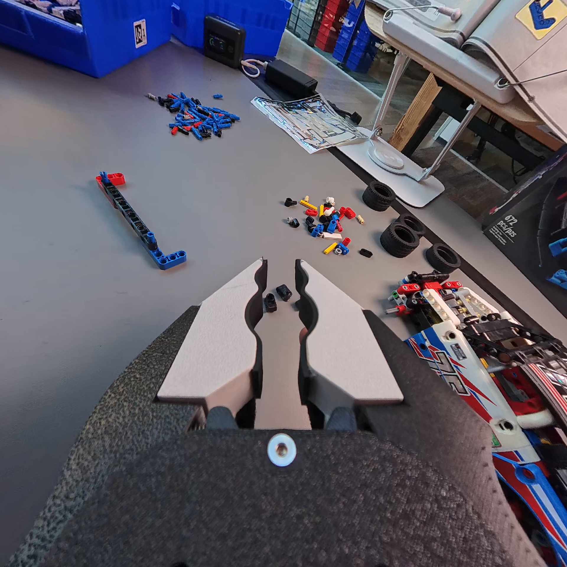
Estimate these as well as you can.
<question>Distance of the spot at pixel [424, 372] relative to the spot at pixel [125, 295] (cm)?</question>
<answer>19.4 cm</answer>
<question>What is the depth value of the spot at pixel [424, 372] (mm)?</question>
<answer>70 mm</answer>
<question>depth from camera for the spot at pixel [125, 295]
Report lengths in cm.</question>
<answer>17.8 cm</answer>
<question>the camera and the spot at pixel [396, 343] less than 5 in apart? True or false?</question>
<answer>true</answer>
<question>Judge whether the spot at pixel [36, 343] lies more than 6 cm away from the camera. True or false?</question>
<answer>true</answer>
